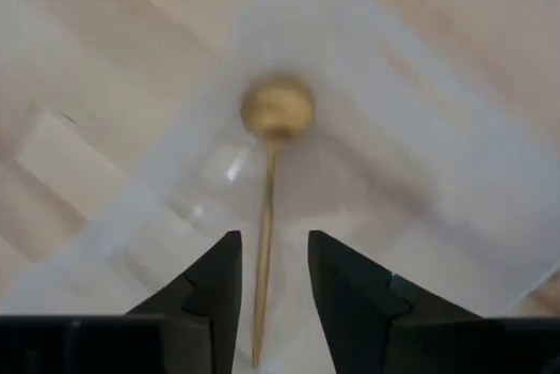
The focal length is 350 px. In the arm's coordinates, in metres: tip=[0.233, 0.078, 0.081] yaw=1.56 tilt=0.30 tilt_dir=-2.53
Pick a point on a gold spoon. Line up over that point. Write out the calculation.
Gold spoon: pixel (270, 192)
Spot straight below the gripper: (295, 197)
Gap right in the image ≈ -0.015 m
Gap up in the image ≈ 0.002 m
Image right, in the arm's axes = (cos(yaw), sin(yaw)) = (cos(1.56), sin(1.56)) = (0.011, 1.000)
Image up, in the arm's axes = (-sin(yaw), cos(yaw)) = (-1.000, 0.011)
Move = gap right × image right + gap up × image up = -0.015 × (0.011, 1.000) + 0.002 × (-1.000, 0.011) = (-0.002, -0.015) m
Target = tip + move = (0.233, 0.078) + (-0.002, -0.015) = (0.231, 0.063) m
Distance to move = √((-0.002)² + (-0.015)²) = 0.015 m
Lined up before the move (within 0.02 m)? 0.015 < 0.02, so yes
